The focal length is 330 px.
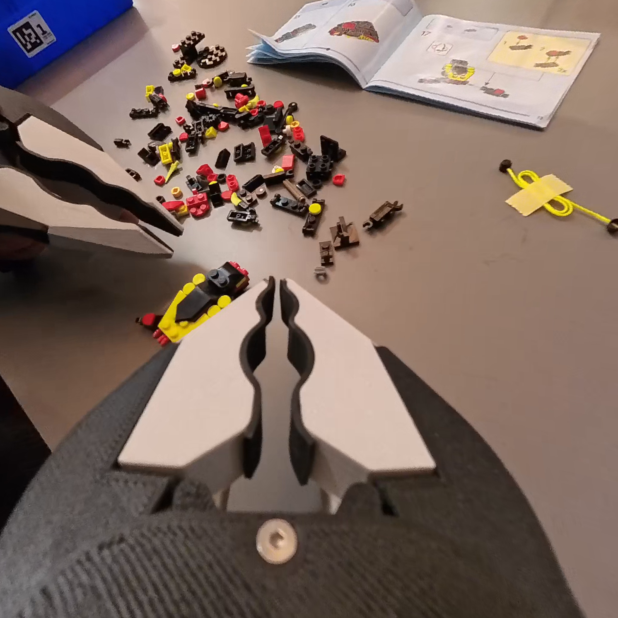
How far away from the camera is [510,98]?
9.94 inches

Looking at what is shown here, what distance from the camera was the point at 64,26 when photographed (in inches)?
14.62

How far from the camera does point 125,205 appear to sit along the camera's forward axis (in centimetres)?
19.7

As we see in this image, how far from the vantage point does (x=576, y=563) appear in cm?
14.1

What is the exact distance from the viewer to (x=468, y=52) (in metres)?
0.280

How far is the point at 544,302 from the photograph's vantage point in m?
0.188

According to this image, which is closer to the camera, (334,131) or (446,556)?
(446,556)

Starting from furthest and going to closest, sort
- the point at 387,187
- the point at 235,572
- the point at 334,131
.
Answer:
the point at 334,131 → the point at 387,187 → the point at 235,572

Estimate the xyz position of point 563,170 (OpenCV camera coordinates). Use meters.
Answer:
(0.155, -0.086, 0.223)

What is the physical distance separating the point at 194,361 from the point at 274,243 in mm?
152

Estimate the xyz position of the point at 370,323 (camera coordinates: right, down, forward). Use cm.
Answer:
(3.3, 0.8, 19.3)

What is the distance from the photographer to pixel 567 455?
157mm

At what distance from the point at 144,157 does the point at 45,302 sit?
14.5cm

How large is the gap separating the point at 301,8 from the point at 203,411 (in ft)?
1.448

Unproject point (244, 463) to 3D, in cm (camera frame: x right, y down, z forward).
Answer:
(-1.5, 3.4, 7.2)

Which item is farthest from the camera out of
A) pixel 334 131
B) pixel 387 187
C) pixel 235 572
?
pixel 334 131

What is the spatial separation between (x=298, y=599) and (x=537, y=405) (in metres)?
0.163

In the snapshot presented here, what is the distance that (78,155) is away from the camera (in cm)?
18.2

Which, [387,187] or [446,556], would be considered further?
[387,187]

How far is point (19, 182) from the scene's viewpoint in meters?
0.159

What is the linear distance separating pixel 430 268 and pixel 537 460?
4.19 inches

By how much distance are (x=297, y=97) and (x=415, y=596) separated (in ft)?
1.086
